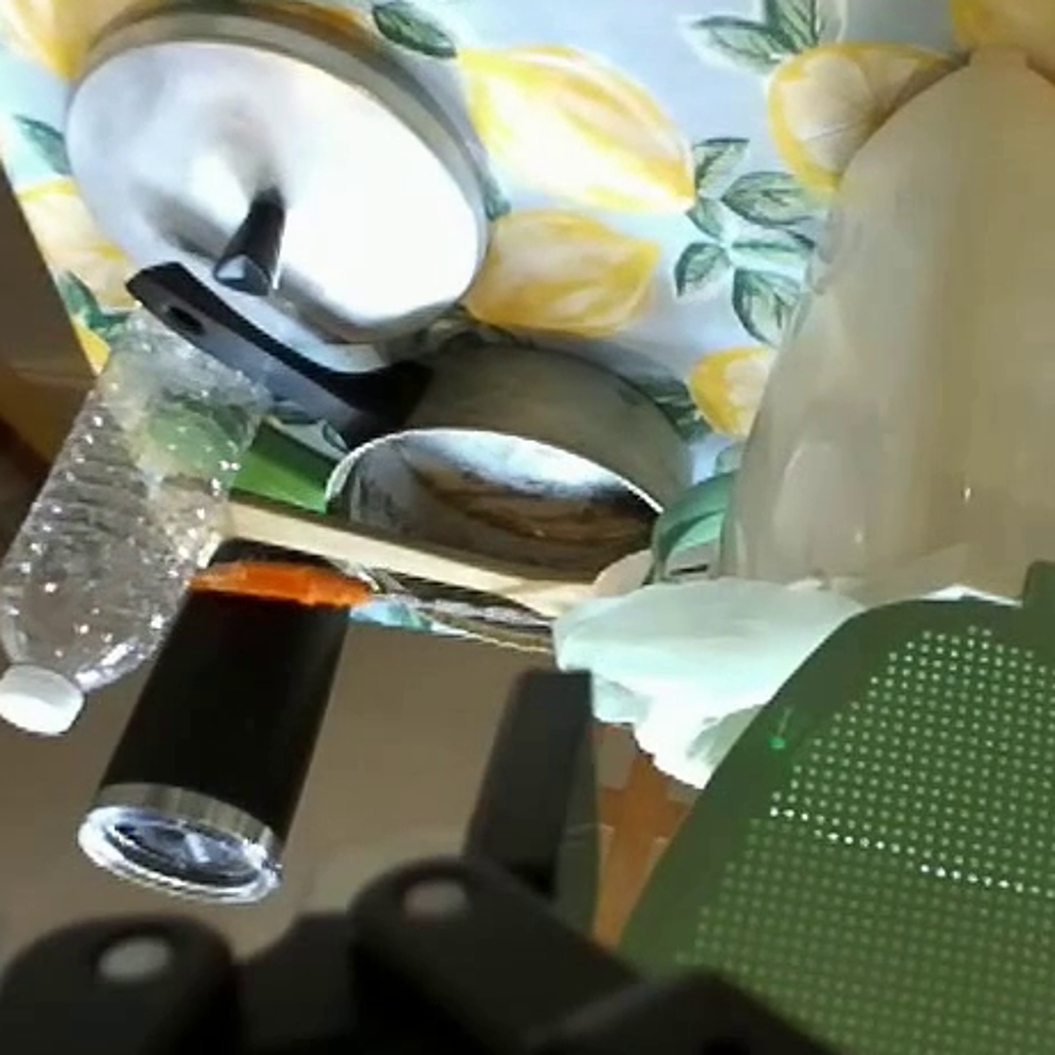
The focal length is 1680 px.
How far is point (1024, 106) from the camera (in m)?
0.518
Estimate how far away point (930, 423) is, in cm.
42.1
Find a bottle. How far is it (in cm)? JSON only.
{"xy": [115, 544], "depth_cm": 65.4}
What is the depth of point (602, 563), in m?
0.780
